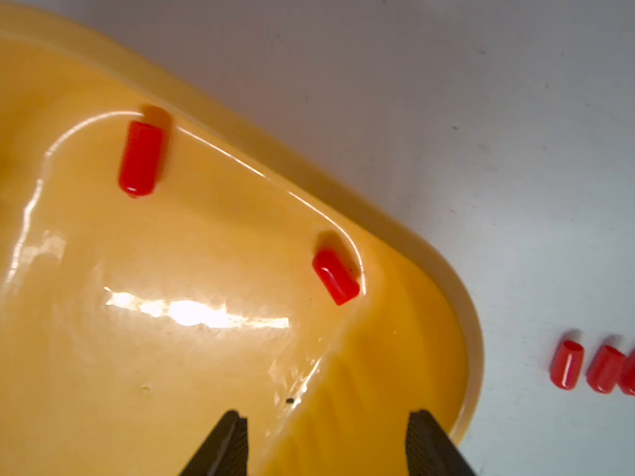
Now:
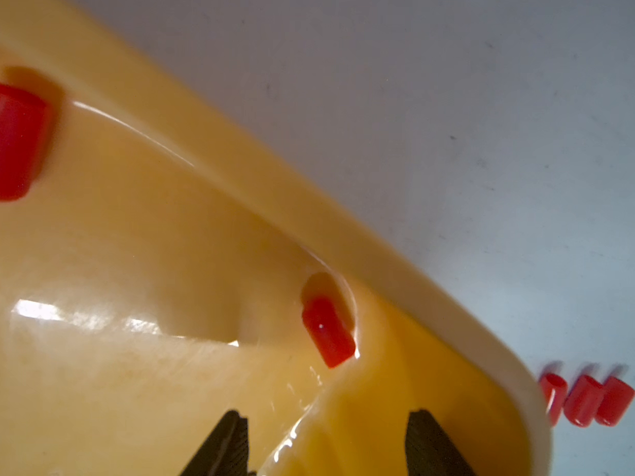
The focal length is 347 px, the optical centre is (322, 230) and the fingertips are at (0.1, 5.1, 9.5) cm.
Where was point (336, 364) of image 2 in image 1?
[344, 301]
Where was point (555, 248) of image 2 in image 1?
[561, 221]
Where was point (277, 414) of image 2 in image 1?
[303, 346]
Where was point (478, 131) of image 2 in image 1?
[476, 122]
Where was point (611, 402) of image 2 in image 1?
out of view
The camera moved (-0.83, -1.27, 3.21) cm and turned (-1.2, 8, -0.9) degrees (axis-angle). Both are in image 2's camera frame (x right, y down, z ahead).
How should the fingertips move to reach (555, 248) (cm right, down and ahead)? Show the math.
In image 1: (561, 221)
Lens distortion: small
Without the rotation = (561, 221) rotated by (1.2, -8, 0.9) degrees = (496, 218)
Disparity in x = 496 - 555 = -59 px
Pixels from centre = 496 - 322 = 174 px
Depth = (focal length × move right - pixels from centre × move ahead) / disparity = (347 × (-0.83) - 174 × 3.21) / (-59) = (-288.01 - 558.54) / (-59) = -846.55 / (-59) = 14.3 cm
Right of the camera = (x - centre x) × depth / focal length = (555 - 322) × 14.3 / 347 = 9.6 cm
Down from the camera = (y - centre y) × depth / focal length = (248 - 230) × 14.3 / 347 = 0.7 cm
Offset = (right, down, depth) - fingertips = (9.6, 0.7, 14.3) - (0.1, 5.1, 9.5) = (9.5, -4.4, 4.8) cm
Between the fingers? no
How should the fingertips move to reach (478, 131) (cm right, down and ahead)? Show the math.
In image 1: (476, 122)
Lens distortion: small
Without the rotation = (476, 122) rotated by (1.2, -8, 0.9) degrees = (423, 122)
Disparity in x = 423 - 478 = -55 px
Pixels from centre = 423 - 322 = 101 px
Depth = (focal length × move right - pixels from centre × move ahead) / disparity = (347 × (-0.83) - 101 × 3.21) / (-55) = (-288.01 - 324.21) / (-55) = -612.22 / (-55) = 11.1 cm
Right of the camera ≈ 5.0 cm
Down from the camera ≈ -3.0 cm
Offset = (right, down, depth) - fingertips = (5.0, -3.0, 11.1) - (0.1, 5.1, 9.5) = (4.9, -8.1, 1.6) cm
Between the fingers? no
